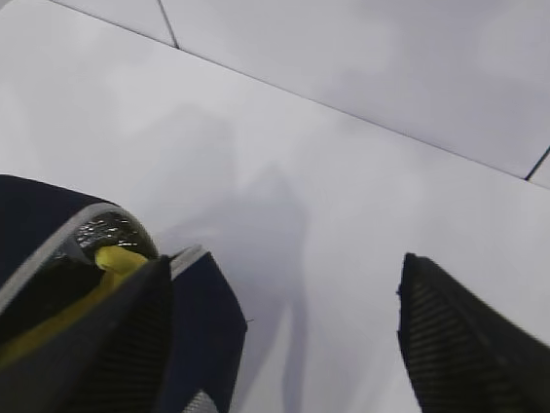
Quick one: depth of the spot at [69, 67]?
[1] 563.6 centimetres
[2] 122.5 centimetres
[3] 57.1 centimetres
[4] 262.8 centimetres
[3] 57.1 centimetres

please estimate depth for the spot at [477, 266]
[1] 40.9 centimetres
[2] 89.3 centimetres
[1] 40.9 centimetres

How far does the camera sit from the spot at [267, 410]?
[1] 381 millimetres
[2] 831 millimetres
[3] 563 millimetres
[1] 381 millimetres

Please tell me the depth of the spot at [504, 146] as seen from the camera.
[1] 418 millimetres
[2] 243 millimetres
[1] 418 millimetres

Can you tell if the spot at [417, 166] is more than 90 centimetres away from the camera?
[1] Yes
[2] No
[2] No

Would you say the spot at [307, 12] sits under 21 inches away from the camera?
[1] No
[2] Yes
[2] Yes

